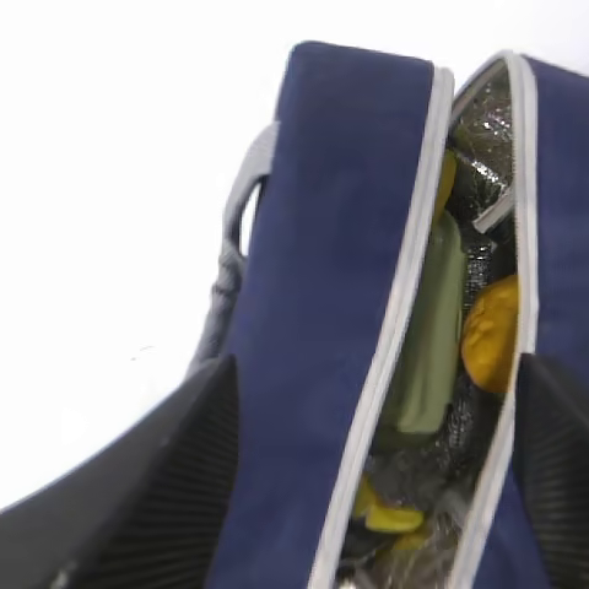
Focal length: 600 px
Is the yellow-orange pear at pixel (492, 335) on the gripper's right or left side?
right

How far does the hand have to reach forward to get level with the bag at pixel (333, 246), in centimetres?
approximately 8.8 centimetres

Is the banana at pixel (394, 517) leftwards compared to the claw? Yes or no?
no

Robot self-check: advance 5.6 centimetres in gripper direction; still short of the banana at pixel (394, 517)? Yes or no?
yes

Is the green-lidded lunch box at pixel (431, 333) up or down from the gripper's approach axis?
down

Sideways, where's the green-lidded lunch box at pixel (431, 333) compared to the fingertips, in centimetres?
right 3.5 centimetres

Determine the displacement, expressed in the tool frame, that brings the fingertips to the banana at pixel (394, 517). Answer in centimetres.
right 1.2 centimetres, then down 14.9 centimetres, then forward 11.1 centimetres

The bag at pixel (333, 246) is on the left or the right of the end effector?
left

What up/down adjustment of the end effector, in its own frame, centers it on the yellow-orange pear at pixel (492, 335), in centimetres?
down 9.3 centimetres

